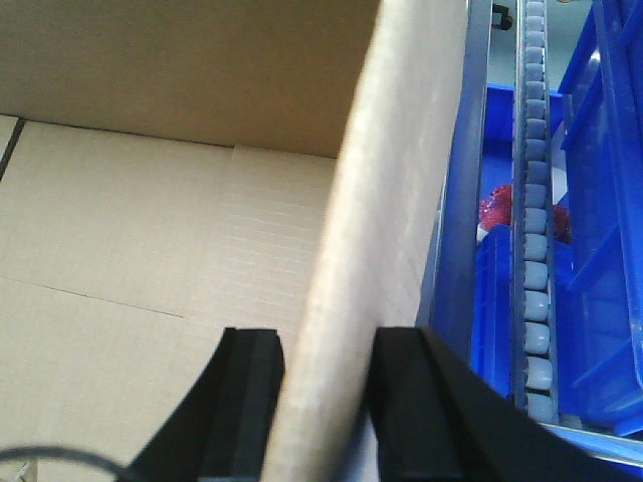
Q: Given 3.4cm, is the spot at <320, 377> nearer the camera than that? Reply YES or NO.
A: NO
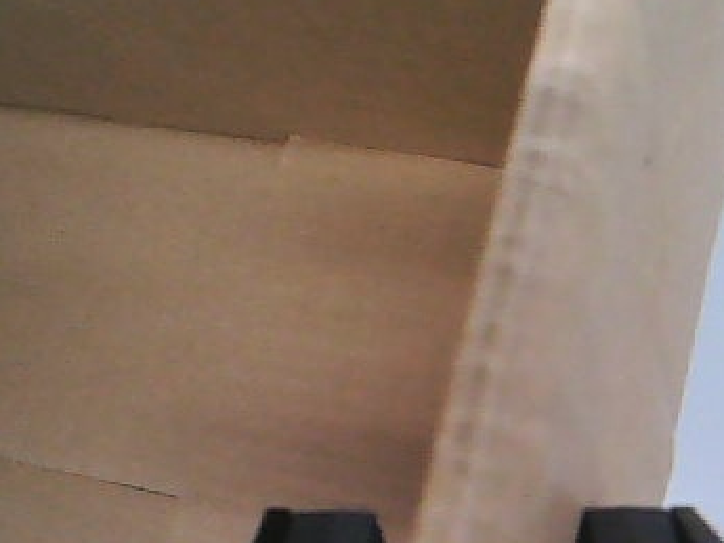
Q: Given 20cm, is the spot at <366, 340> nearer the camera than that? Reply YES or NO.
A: NO
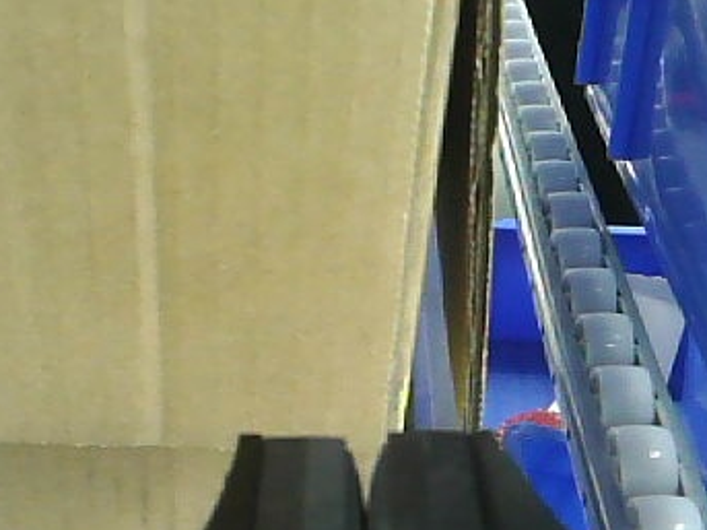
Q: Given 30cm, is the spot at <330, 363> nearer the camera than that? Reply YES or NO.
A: YES
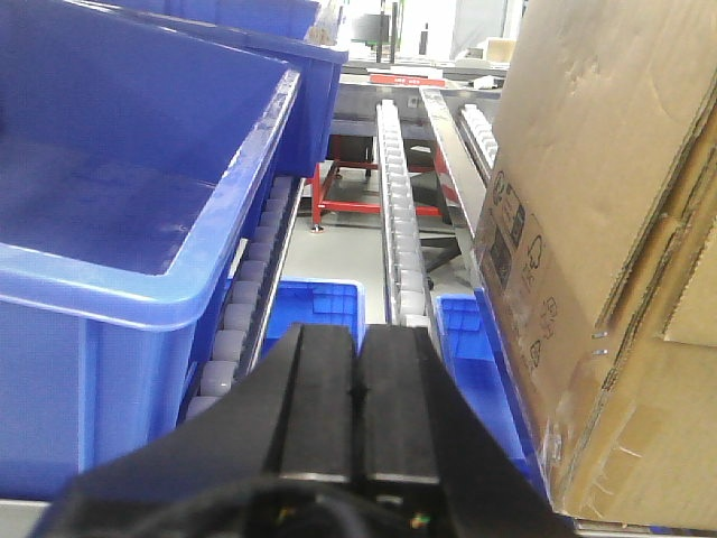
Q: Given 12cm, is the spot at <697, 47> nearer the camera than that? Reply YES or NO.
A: NO
